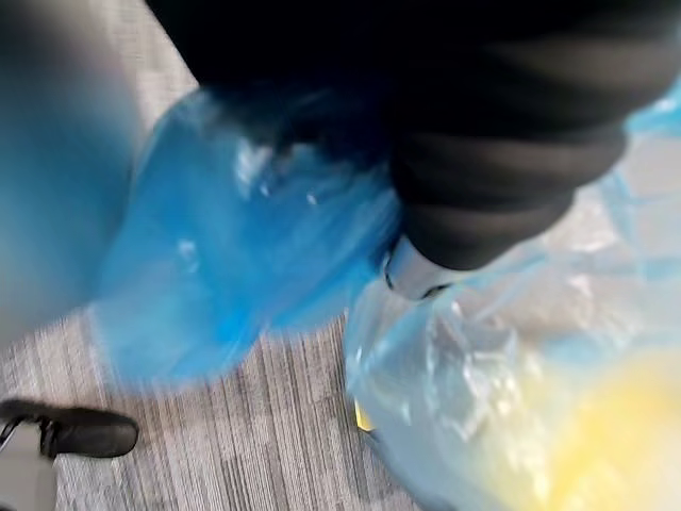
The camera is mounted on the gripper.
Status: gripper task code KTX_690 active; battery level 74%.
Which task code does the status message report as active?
KTX_690
How far back from the lens is the spot at pixel (77, 480)? Roughly is fine.
Its depth is about 50 cm.
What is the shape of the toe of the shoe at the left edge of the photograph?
Rounded
how far away is the bag at (256, 244) from the camera in this shot
Roughly is fine.
It's roughly 9 cm from the lens.
From the camera's point of view, is the spot at pixel (591, 181) or the spot at pixel (102, 198) farther away?
The spot at pixel (102, 198).
Which has the larger distance to the camera, the spot at pixel (286, 402) or the spot at pixel (234, 121)?
It would be the spot at pixel (286, 402).
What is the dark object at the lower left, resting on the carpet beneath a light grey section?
It is a dark shoe.
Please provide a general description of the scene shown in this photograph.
The photograph is a blurred view looking down at a grey, streaked carpet. Translucent blue plastic fills much of the view, with a bright yellow area visible at the lower right. A dark ribbed object extends from the top, and a dark shoe appears at the lower left.
